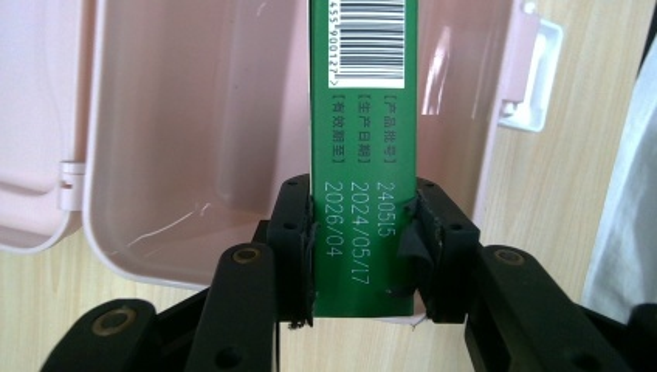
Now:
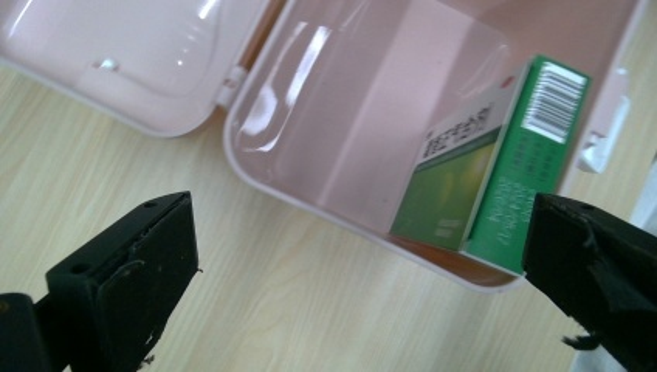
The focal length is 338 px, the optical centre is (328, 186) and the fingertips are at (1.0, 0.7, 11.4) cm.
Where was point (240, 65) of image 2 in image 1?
[73, 159]
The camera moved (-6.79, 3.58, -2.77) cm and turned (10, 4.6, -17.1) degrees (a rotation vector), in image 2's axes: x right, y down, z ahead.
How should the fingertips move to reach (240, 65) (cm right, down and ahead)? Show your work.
Same point in image 1: (73, 159)
Lens distortion: small
Without the rotation = (73, 159) rotated by (-10, -4.6, 17.1) degrees = (45, 136)
Disparity in x = 45 − 240 = -195 px
Pixels from centre = 45 − 328 = -283 px
Depth = (focal length × move right − pixels from centre × move ahead) ÷ disparity = (338 × (-6.79) − (-283) × (-2.77)) ÷ (-195) = (-2295.02 − 783.91) ÷ (-195) = -3078.93 ÷ (-195) = 15.8 cm
Right of the camera = (x − centre x) × depth ÷ focal length = (240 − 328) × 15.8 ÷ 338 = -4.1 cm
Down from the camera = (y − centre y) × depth ÷ focal length = (65 − 186) × 15.8 ÷ 338 = -5.7 cm
Offset = (right, down, depth) − fingertips = (-4.1, -5.7, 15.8) − (1.0, 0.7, 11.4) = (-5.1, -6.4, 4.4) cm
Would the fingertips close on that exact spot? no
